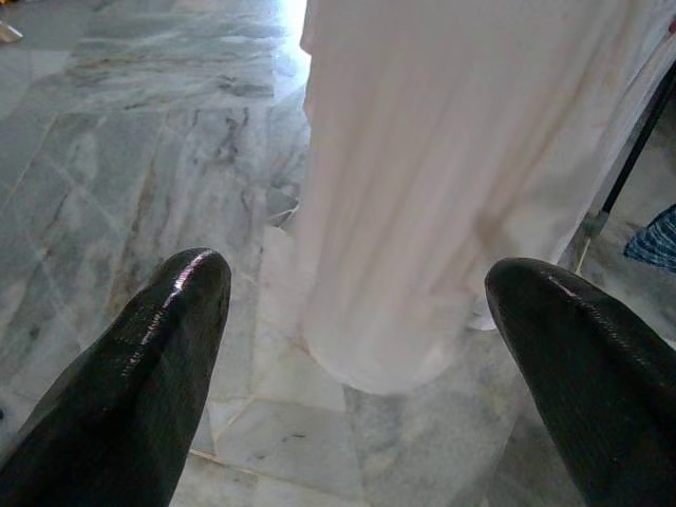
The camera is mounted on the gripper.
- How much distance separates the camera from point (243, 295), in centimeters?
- around 86.0 cm
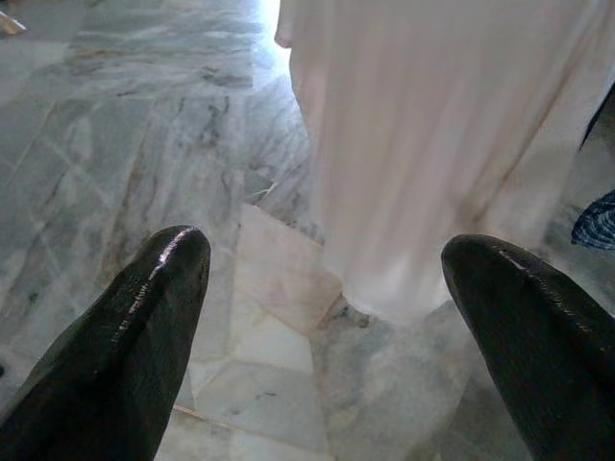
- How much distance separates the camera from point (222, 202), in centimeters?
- around 96.0 cm
